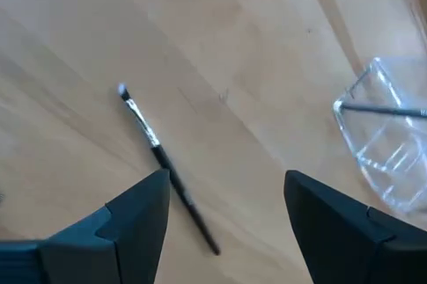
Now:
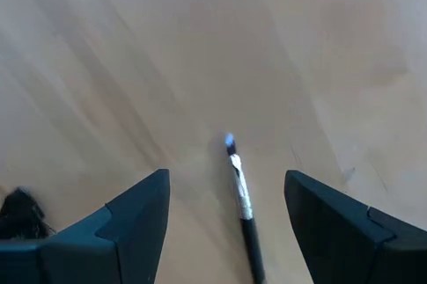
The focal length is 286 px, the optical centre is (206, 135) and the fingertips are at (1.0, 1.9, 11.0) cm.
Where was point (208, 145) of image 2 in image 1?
[107, 96]
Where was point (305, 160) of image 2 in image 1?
[187, 91]
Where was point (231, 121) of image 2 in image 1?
[120, 75]
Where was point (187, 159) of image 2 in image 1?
[93, 111]
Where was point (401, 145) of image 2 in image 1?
[256, 64]
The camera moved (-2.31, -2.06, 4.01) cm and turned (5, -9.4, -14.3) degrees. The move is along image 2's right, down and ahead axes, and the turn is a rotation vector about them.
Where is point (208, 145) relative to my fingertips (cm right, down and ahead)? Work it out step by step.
Match in image 1: (107, 96)
Lens distortion: small
Without the rotation = (107, 96) rotated by (-5, 9.4, 14.3) degrees = (166, 106)
Parallax in x = 166 − 208 = -42 px
Pixels from centre = 166 − 206 = -40 px
Depth = (focal length × move right − pixels from centre × move ahead) ÷ parallax = (286 × (-2.31) − (-40) × 4.01) ÷ (-42) = (-660.66 − (-160.4)) ÷ (-42) = -500.26 ÷ (-42) = 11.9 cm
Right of the camera = (x − centre x) × depth ÷ focal length = (208 − 206) × 11.9 ÷ 286 = 0.1 cm
Down from the camera = (y − centre y) × depth ÷ focal length = (145 − 135) × 11.9 ÷ 286 = 0.4 cm
Offset = (right, down, depth) − fingertips = (0.1, 0.4, 11.9) − (1.0, 1.9, 11.0) = (-0.9, -1.5, 0.9) cm
If I closed now, would that point be between the fingertips? maybe
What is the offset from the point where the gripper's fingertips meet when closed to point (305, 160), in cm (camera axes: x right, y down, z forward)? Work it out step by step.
Match in image 1: (187, 91)
Lens distortion: small
Without the rotation = (187, 91) rotated by (-5, 9.4, 14.3) degrees = (242, 118)
Parallax in x = 242 − 305 = -63 px
Pixels from centre = 242 − 206 = 36 px
Depth = (focal length × move right − pixels from centre × move ahead) ÷ parallax = (286 × (-2.31) − 36 × 4.01) ÷ (-63) = (-660.66 − 144.36) ÷ (-63) = -805.02 ÷ (-63) = 12.8 cm
Right of the camera = (x − centre x) × depth ÷ focal length = (305 − 206) × 12.8 ÷ 286 = 4.4 cm
Down from the camera = (y − centre y) × depth ÷ focal length = (160 − 135) × 12.8 ÷ 286 = 1.1 cm
Offset = (right, down, depth) − fingertips = (4.4, 1.1, 12.8) − (1.0, 1.9, 11.0) = (3.4, -0.8, 1.8) cm
If I closed now, would that point be between the fingertips? no
